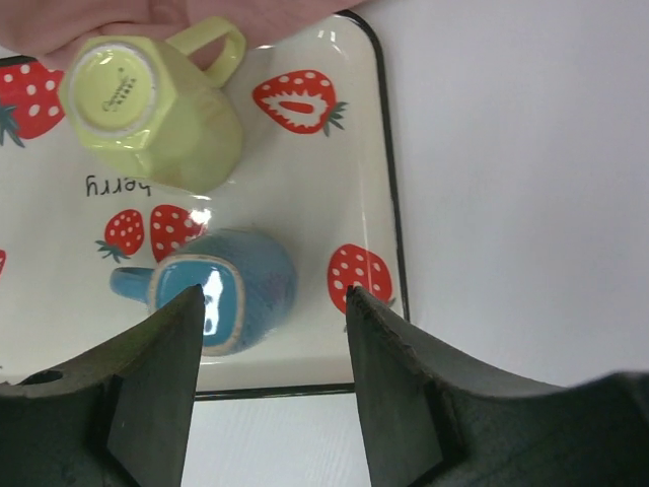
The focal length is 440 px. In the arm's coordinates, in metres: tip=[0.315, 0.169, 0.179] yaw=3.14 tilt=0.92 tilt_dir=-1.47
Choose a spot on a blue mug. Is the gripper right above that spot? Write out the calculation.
Blue mug: at (257, 279)
Going straight down, the gripper lands at: (306, 274)
Error right in the picture ≈ -0.021 m
Error up in the picture ≈ 0.001 m
Picture right, in the arm's axes = (cos(yaw), sin(yaw)) = (cos(3.14), sin(3.14)) = (-1.000, 0.002)
Picture up, in the arm's axes = (-sin(yaw), cos(yaw)) = (-0.002, -1.000)
Move = error right × picture right + error up × picture up = -0.021 × (-1.000, 0.002) + 0.001 × (-0.002, -1.000) = (0.021, -0.001) m
Goal = tip + move = (0.315, 0.169) + (0.021, -0.001) = (0.336, 0.168) m
Distance to move = √(0.021² + (-0.001)²) = 0.021 m
Lined up (within 0.02 m)? 0.021 ≥ 0.02, so no
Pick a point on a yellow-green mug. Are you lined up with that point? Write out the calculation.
Yellow-green mug: at (155, 112)
Going straight down, the gripper lands at: (306, 274)
Error right in the picture ≈ -0.065 m
Error up in the picture ≈ 0.083 m
Picture right, in the arm's axes = (cos(yaw), sin(yaw)) = (cos(3.14), sin(3.14)) = (-1.000, 0.002)
Picture up, in the arm's axes = (-sin(yaw), cos(yaw)) = (-0.002, -1.000)
Move = error right × picture right + error up × picture up = -0.065 × (-1.000, 0.002) + 0.083 × (-0.002, -1.000) = (0.065, -0.083) m
Goal = tip + move = (0.315, 0.169) + (0.065, -0.083) = (0.380, 0.086) m
Distance to move = √(0.065² + (-0.083)²) = 0.105 m
Lined up (within 0.02 m)? 0.105 ≥ 0.02, so no
